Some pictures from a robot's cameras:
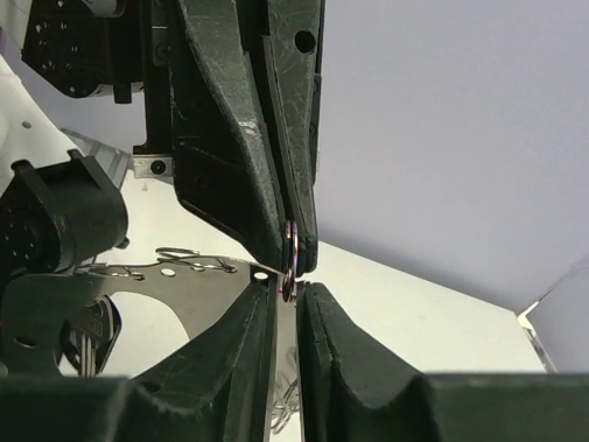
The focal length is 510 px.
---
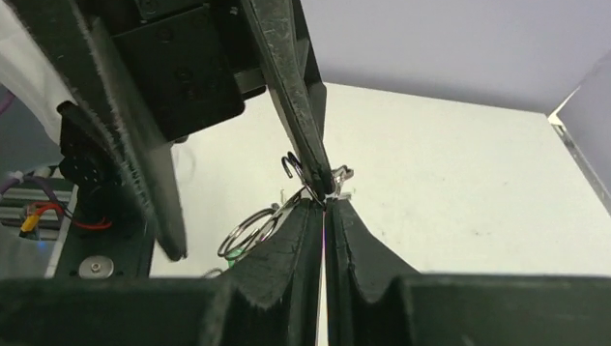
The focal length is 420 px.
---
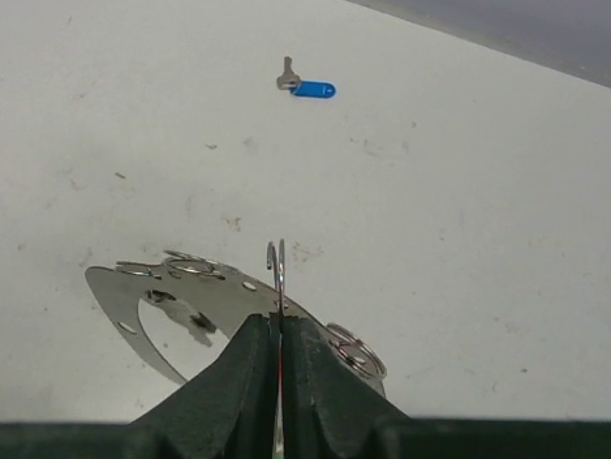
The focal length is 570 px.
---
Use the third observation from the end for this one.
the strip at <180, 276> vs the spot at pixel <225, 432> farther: The strip at <180, 276>
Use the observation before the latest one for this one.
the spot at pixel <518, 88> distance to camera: 782 mm
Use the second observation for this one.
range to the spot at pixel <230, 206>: 506 mm
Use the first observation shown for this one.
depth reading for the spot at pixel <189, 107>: 185 mm
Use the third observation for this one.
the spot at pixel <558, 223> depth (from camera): 523 mm
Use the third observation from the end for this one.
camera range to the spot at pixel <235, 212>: 170 mm
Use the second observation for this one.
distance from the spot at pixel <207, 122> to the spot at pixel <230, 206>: 326 mm
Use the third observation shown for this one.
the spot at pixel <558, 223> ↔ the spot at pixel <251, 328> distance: 466 mm
